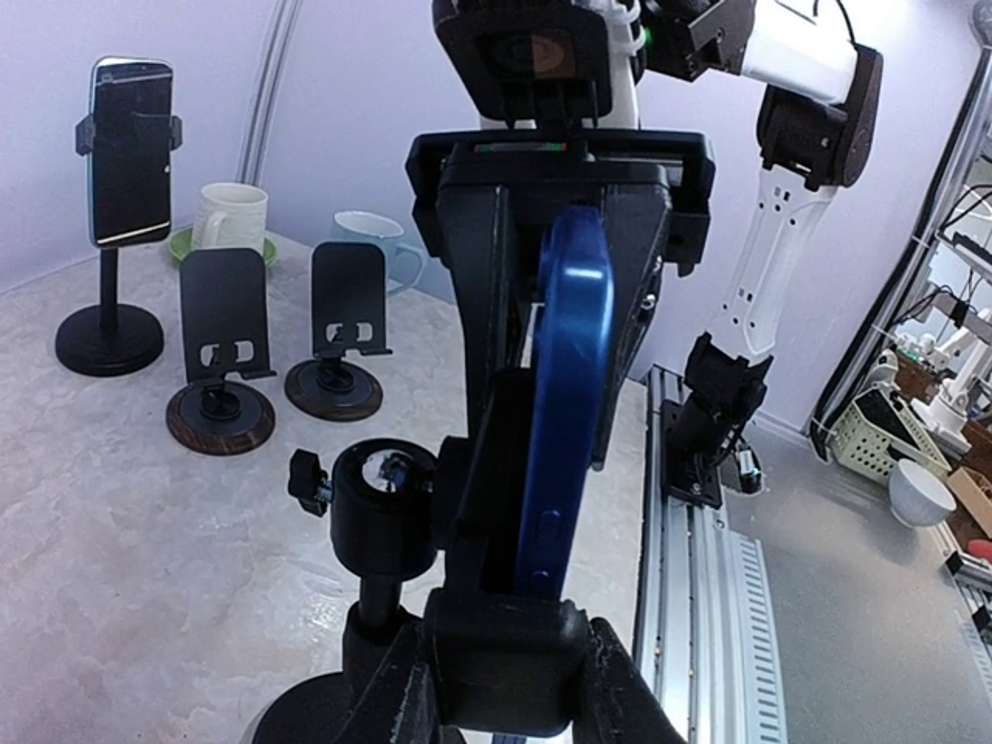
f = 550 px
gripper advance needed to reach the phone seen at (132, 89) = 0.305 m.
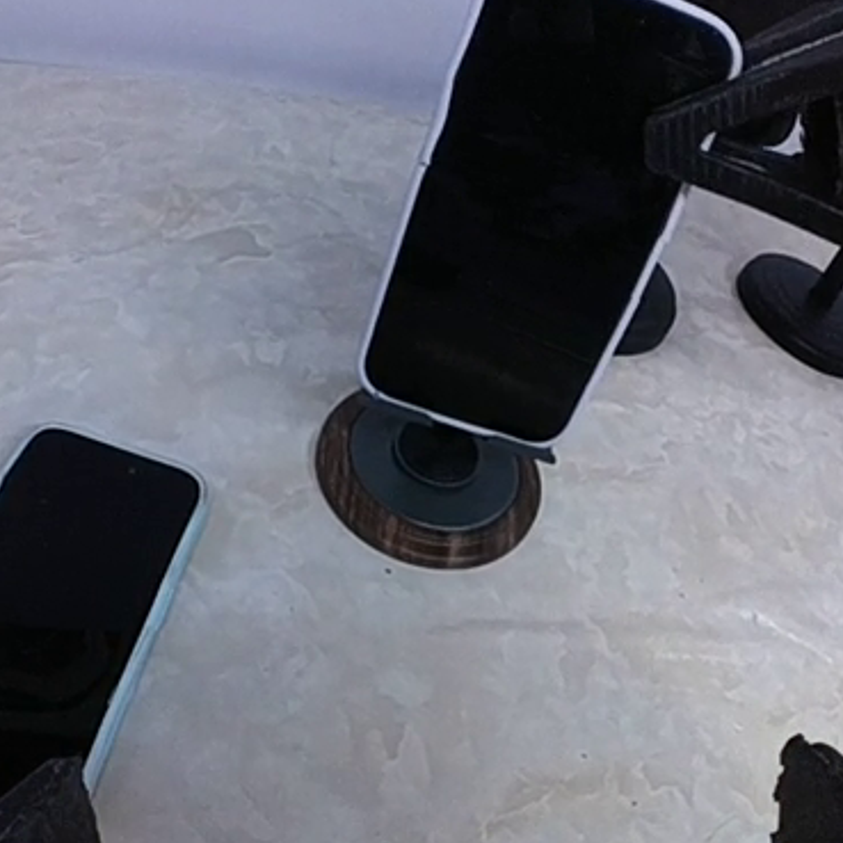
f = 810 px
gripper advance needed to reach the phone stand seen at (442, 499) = 0.201 m.
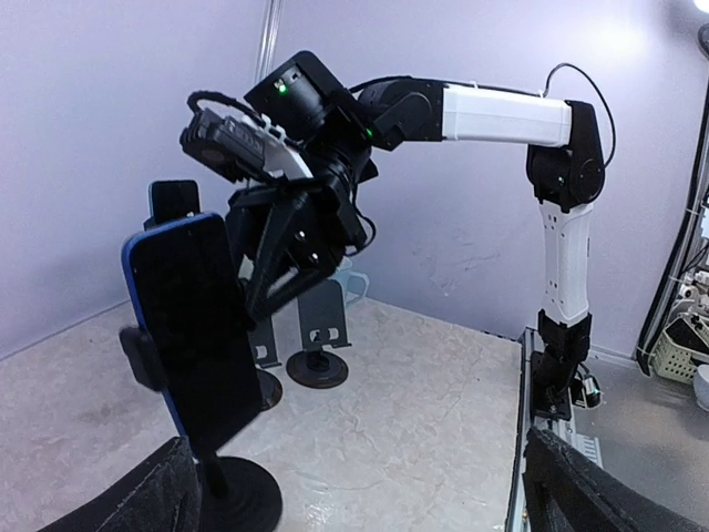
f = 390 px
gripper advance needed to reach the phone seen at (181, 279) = 0.111 m.
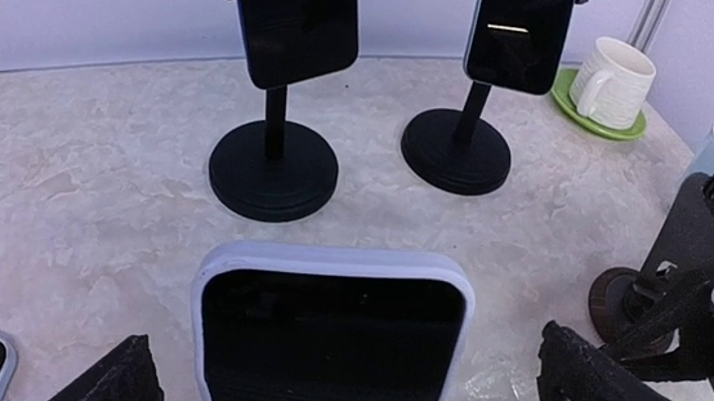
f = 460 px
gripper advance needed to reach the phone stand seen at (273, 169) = 0.265 m.
